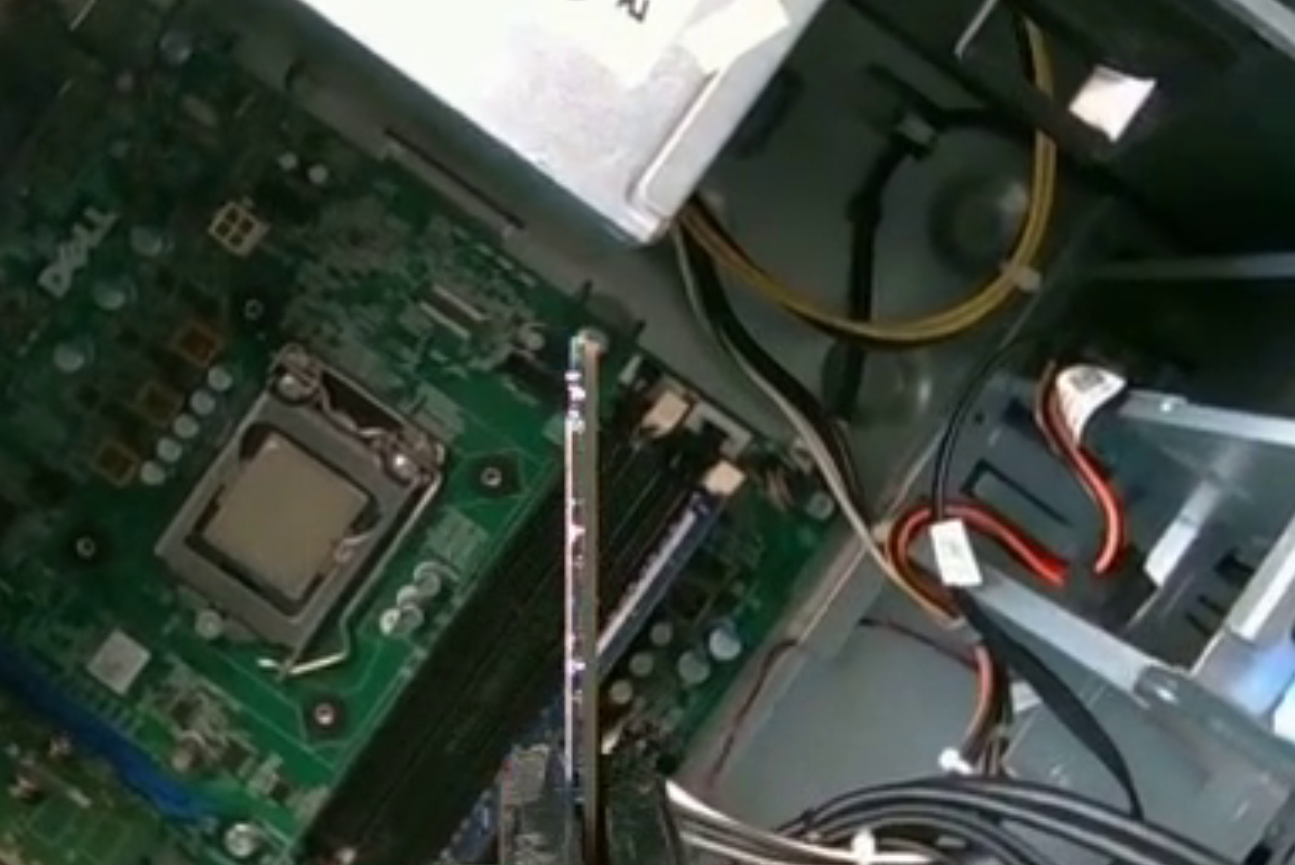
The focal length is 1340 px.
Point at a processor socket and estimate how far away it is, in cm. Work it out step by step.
Pixel: (321, 479)
Opposite edges: (230, 613), (374, 398)
Size in the image = sqrt((374 - 230)^2 + (613 - 398)^2) = 259 px
Physical size: about 6.6 cm
Distance from the camera = focal length * physical size / size in the image = 1340 * 6.6 / 259 = 34.1 cm
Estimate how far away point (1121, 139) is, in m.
0.207
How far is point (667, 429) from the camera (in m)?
0.330
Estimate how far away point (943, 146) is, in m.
0.358
